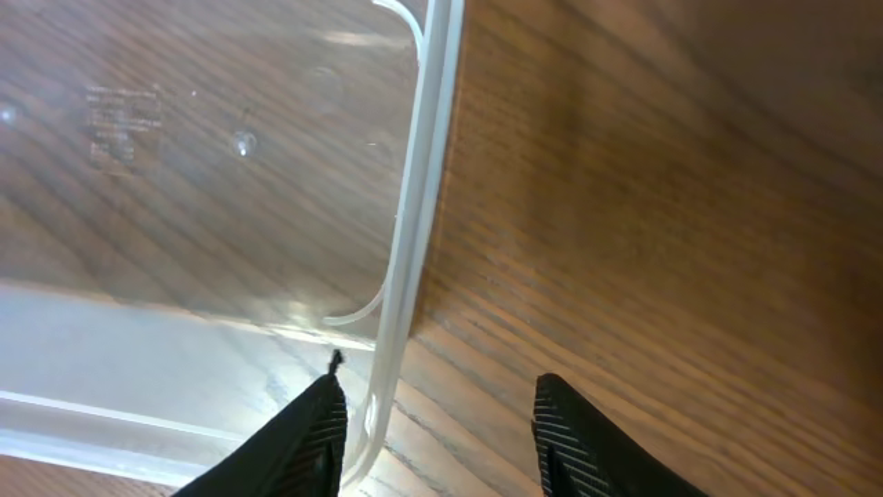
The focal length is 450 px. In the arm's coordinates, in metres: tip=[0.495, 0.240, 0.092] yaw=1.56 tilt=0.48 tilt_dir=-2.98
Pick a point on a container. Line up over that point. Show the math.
Container: pixel (225, 124)
Going straight down, the gripper lands at: (458, 337)
Offset right in the image ~ -0.108 m
Offset up in the image ~ 0.096 m
Image right, in the arm's axes = (cos(yaw), sin(yaw)) = (cos(1.56), sin(1.56)) = (0.011, 1.000)
Image up, in the arm's axes = (-sin(yaw), cos(yaw)) = (-1.000, 0.011)
Move = offset right * image right + offset up * image up = -0.108 * (0.011, 1.000) + 0.096 * (-1.000, 0.011) = (-0.097, -0.107) m
Target = tip + move = (0.495, 0.240) + (-0.097, -0.107) = (0.398, 0.133) m
Length of the move = sqrt((-0.097)**2 + (-0.107)**2) = 0.144 m
Already lined up (within 0.02 m)? 0.144 >= 0.02, so no
